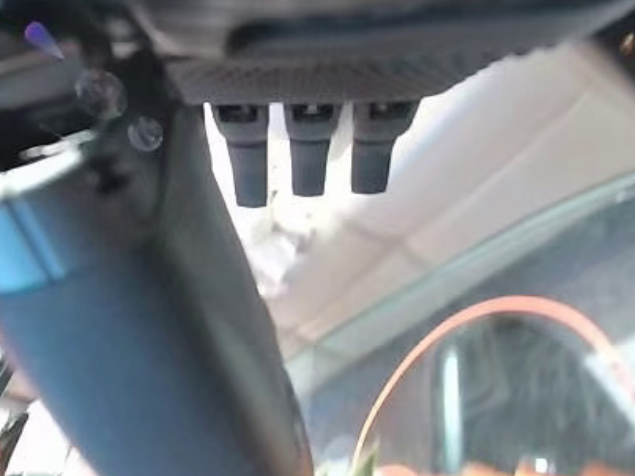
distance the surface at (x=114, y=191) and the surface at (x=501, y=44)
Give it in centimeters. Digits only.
4.6
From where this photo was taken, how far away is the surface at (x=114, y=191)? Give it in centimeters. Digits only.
5.0
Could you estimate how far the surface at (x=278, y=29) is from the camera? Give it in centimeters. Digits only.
5.0
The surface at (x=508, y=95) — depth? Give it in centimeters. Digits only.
50.0
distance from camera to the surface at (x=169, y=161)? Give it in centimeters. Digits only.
5.5
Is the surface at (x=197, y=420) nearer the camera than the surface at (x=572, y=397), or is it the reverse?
surface at (x=197, y=420)
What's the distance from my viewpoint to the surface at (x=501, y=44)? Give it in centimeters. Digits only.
5.6
